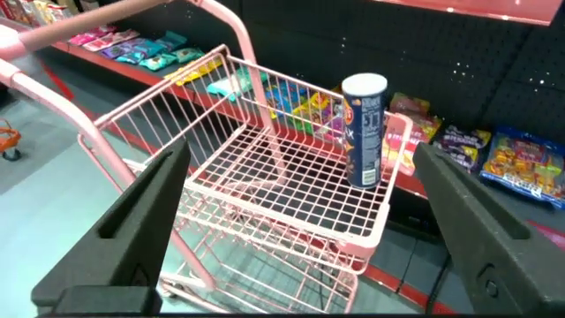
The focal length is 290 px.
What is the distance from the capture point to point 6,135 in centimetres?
182.2

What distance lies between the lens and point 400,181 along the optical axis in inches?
28.03

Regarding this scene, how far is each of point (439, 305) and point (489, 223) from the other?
3.238ft

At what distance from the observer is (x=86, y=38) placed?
1.33 metres

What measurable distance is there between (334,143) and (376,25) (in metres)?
0.36

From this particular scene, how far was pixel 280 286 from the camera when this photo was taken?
0.97 m

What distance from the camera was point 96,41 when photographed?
130.5 cm

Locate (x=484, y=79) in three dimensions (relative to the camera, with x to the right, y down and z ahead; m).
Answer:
(0.527, -0.221, 0.757)

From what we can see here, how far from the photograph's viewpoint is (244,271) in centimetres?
101.3

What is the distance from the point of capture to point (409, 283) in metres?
0.92

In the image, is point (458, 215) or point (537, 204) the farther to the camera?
point (537, 204)

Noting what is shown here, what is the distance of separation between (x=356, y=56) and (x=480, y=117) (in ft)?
1.31

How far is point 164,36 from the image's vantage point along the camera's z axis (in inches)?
50.05

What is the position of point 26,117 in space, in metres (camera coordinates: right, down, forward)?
(-1.810, -0.323, 2.005)

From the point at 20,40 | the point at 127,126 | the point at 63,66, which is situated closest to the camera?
the point at 20,40

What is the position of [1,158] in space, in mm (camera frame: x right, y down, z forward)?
(-1730, -28, 1752)

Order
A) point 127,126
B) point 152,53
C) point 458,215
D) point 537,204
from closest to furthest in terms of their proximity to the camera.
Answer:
point 458,215, point 537,204, point 152,53, point 127,126

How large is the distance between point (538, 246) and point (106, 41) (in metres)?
1.60

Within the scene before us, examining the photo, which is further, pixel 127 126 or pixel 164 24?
pixel 127 126

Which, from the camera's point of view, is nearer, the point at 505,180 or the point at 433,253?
the point at 505,180

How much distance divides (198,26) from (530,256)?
130.1 centimetres

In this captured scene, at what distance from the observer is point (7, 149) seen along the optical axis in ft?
5.83

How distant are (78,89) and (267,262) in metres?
1.82
